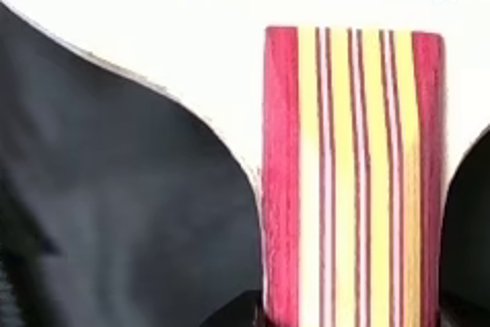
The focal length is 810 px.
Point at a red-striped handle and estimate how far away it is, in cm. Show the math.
Position in the image: (353, 97)
Edges: (268, 318), (437, 315)
Apparent size = sqrt((437 - 268)**2 + (318 - 315)**2) = 169 px
Actual size ~ 2.5 cm
Depth = focal length * actual size / apparent size = 810 * 2.5 / 169 = 12.0 cm
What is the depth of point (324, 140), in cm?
12.1
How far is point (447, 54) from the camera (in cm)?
12.9
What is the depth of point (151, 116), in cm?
15.4
